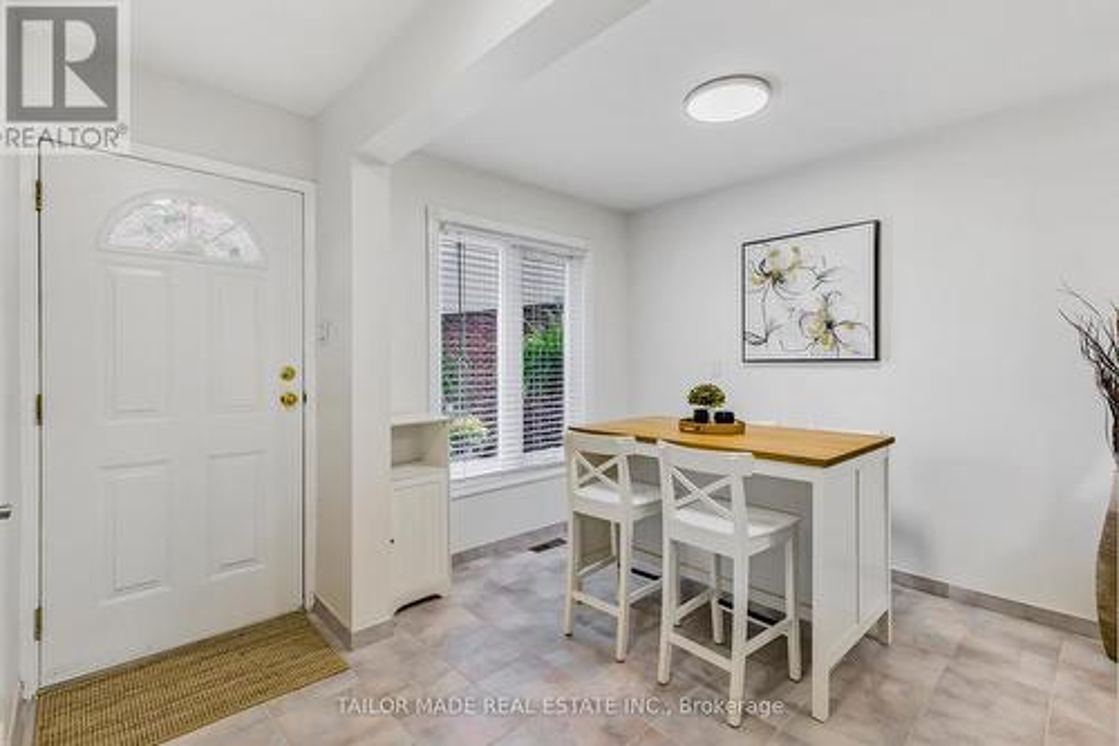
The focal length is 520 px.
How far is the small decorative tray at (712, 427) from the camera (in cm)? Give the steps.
Edges: (678, 426), (745, 427)
Actual size ≈ 31.1 cm
Apparent size = √((745 - 678)² + (427 - 426)²) = 67 px
Depth = focal length · actual size / apparent size = 520 · 31.1 / 67 = 241.4 cm
